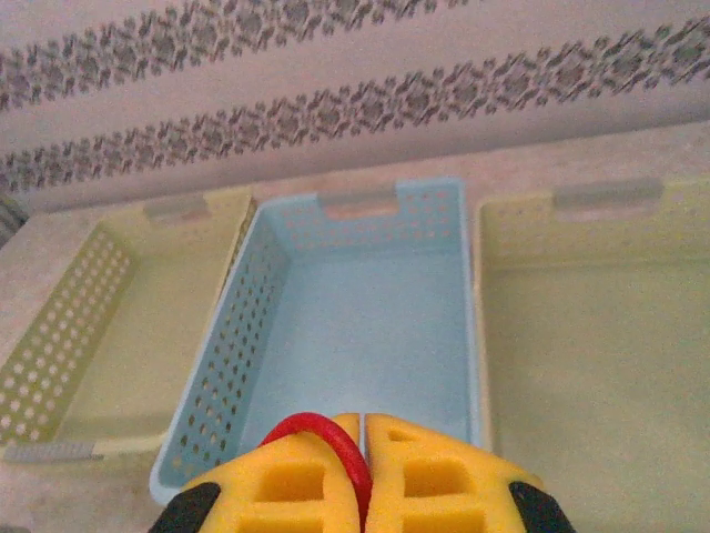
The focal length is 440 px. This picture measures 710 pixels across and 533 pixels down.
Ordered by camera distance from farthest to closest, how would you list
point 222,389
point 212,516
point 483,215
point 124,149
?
point 124,149 > point 483,215 > point 222,389 > point 212,516

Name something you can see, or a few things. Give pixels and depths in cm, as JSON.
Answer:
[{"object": "blue bin", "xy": [366, 300], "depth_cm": 44.1}]

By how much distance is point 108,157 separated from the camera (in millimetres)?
681

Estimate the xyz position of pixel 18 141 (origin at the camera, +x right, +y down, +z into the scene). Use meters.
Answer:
(-0.530, -0.204, 0.678)

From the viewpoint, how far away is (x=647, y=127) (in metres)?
0.539

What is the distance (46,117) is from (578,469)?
0.790 m

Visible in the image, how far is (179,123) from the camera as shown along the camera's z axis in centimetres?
62.3

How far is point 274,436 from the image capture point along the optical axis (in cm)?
8.1

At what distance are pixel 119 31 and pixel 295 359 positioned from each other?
18.25 inches

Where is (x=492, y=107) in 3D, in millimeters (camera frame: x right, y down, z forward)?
(172, -207, 547)

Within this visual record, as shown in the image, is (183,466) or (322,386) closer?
(183,466)

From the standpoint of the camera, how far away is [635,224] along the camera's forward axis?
0.365m

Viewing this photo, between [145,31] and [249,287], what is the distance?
1.206 ft

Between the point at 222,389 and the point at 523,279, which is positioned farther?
the point at 523,279

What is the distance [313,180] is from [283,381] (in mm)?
315

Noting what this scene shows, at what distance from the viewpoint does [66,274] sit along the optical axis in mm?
468

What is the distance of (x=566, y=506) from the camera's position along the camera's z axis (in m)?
0.283

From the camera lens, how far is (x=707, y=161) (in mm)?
456
